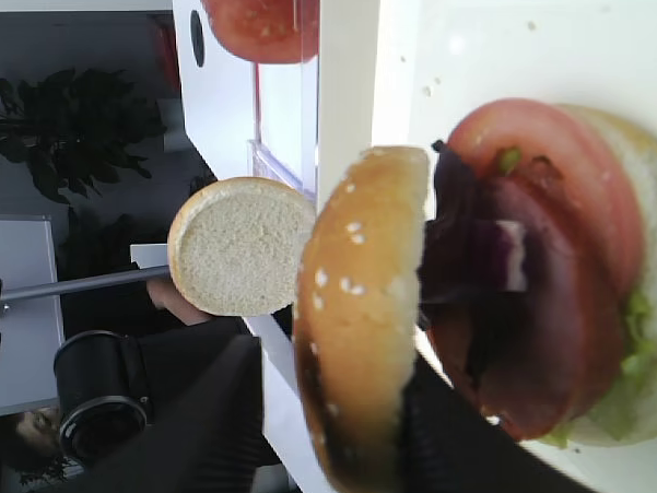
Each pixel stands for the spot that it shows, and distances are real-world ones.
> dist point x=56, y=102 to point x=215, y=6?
3.061m.
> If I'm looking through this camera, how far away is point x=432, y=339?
0.169m.
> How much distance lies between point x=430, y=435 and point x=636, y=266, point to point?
0.066m.
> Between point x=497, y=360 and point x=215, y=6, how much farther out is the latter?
0.098m.
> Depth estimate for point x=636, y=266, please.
0.114m.
